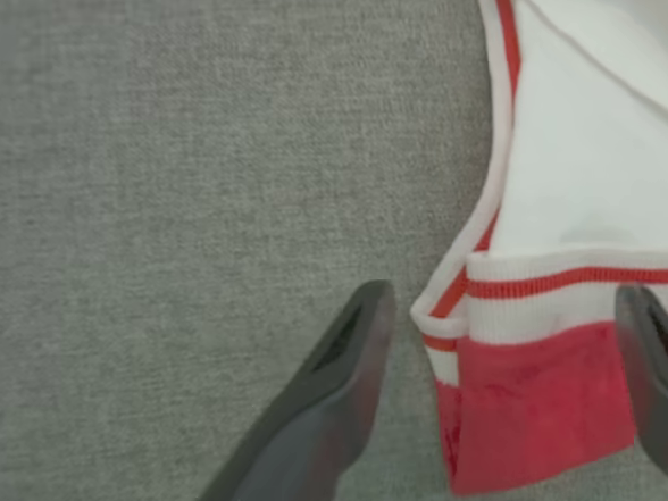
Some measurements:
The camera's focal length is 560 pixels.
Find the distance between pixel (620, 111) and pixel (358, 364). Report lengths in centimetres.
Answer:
8.9 centimetres
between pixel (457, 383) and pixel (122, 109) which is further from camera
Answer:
pixel (122, 109)
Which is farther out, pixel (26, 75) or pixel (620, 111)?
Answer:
pixel (26, 75)
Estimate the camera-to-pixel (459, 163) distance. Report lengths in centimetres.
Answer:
13.3 centimetres
